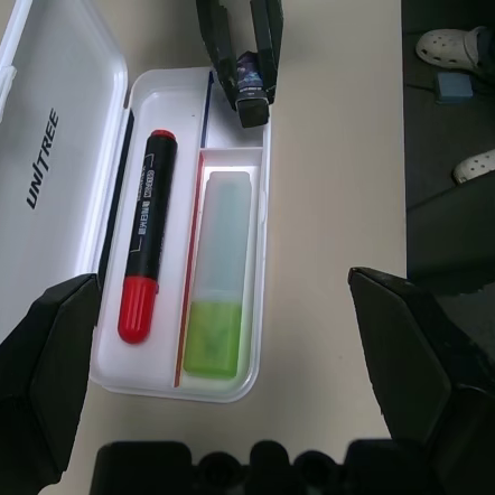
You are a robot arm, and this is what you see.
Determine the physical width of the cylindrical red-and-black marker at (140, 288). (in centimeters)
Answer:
Close to 1.7 centimeters.
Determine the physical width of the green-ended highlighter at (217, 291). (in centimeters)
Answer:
Close to 2.5 centimeters.
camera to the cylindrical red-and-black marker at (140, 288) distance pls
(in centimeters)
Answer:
Around 22.7 centimeters.
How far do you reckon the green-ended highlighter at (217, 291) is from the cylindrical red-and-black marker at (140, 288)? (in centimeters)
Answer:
~4.0 centimeters
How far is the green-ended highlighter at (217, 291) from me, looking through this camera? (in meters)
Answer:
Somewhere near 0.228 meters.
